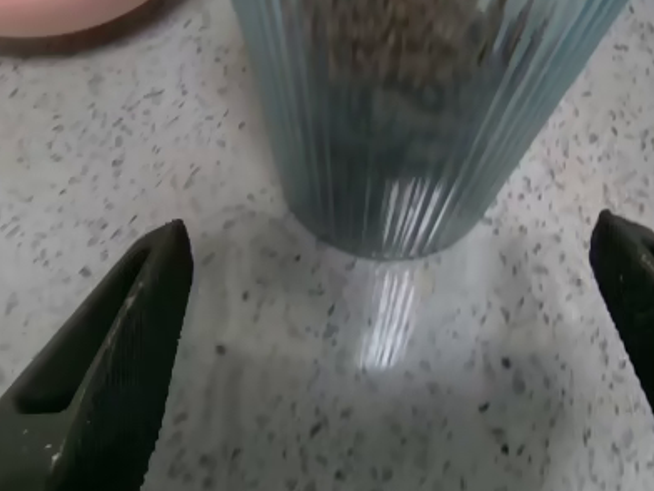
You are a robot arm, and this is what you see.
Q: So how far away from us is the solid at pixel (401,25) in this picture?
A) 86 mm
B) 36 mm
C) 56 mm
A: A) 86 mm
Q: what is distance between the solid at pixel (401,25) and the cup at pixel (409,109)
A: 20 mm
Q: Which of the cup at pixel (409,109) and the surface at (107,468) is the camera farther from?
A) the surface at (107,468)
B) the cup at pixel (409,109)
A: B) the cup at pixel (409,109)
Q: Depth check: which is nearer the camera, the surface at (556,425) or the surface at (189,216)?
A) the surface at (556,425)
B) the surface at (189,216)
A: A) the surface at (556,425)
Q: Which object has the greater depth, the surface at (211,67) or the surface at (432,20)?
A) the surface at (432,20)
B) the surface at (211,67)
A: B) the surface at (211,67)
Q: distance camera the surface at (586,37)
A) 63 mm
B) 93 mm
A: B) 93 mm
